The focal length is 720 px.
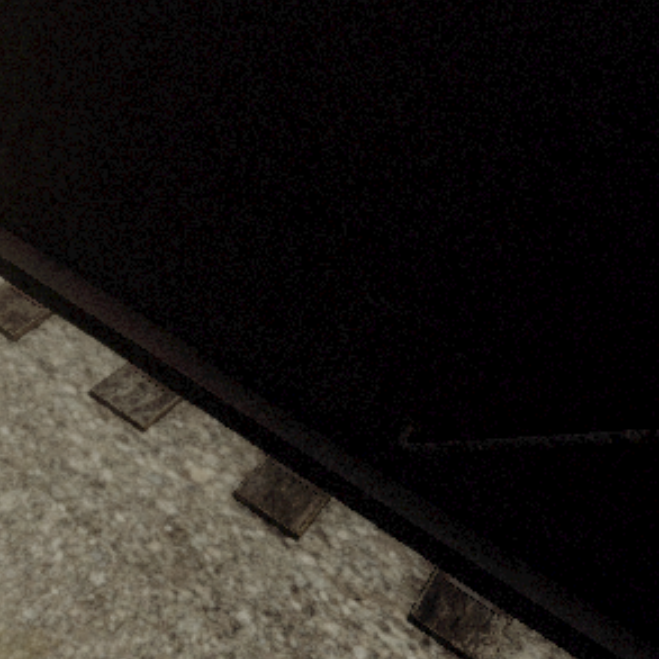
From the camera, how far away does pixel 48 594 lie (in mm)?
3272

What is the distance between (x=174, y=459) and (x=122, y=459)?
0.92ft

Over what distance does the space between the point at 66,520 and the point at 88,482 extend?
0.74 ft

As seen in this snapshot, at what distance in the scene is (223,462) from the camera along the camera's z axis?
12.9 ft

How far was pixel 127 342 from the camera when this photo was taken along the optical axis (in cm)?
272

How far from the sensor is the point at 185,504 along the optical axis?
3.68 m

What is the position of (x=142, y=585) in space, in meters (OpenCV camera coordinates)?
(-0.94, 1.27, 3.44)

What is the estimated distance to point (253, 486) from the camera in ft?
12.4

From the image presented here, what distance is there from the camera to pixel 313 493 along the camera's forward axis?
12.7 feet

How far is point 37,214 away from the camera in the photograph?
9.29 feet

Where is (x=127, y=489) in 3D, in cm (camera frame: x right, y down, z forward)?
(-109, 85, 368)

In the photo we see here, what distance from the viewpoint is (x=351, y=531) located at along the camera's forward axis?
3.82m

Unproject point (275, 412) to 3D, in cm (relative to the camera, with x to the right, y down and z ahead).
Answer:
(-22, 31, 262)

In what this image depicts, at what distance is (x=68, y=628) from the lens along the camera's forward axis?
318cm
